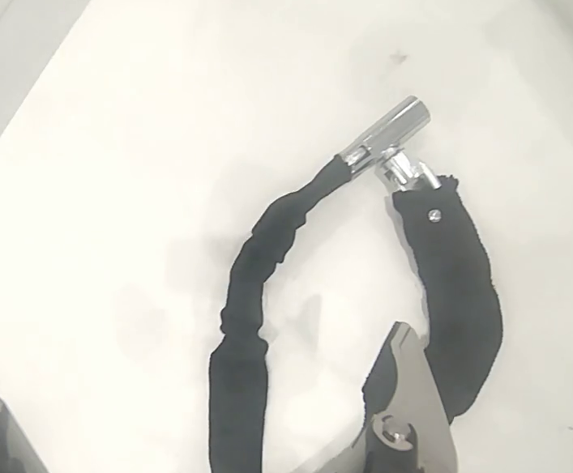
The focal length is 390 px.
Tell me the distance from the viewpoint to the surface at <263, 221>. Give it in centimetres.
22

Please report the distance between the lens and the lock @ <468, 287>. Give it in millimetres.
230

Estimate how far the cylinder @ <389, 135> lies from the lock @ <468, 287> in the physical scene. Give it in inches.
4

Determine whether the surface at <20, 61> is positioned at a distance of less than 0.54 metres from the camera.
no

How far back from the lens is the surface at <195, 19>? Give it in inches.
10

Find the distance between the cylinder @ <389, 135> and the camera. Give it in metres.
0.24

